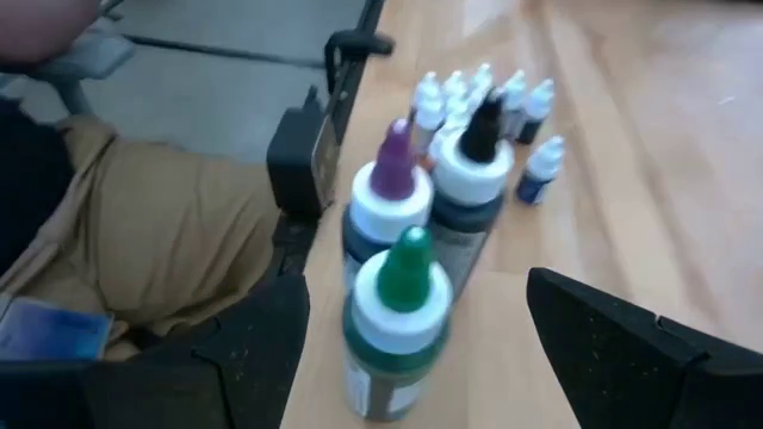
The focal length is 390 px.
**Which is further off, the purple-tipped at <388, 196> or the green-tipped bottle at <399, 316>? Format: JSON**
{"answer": "purple-tipped"}

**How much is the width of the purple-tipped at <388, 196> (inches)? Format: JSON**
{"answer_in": 0.4}

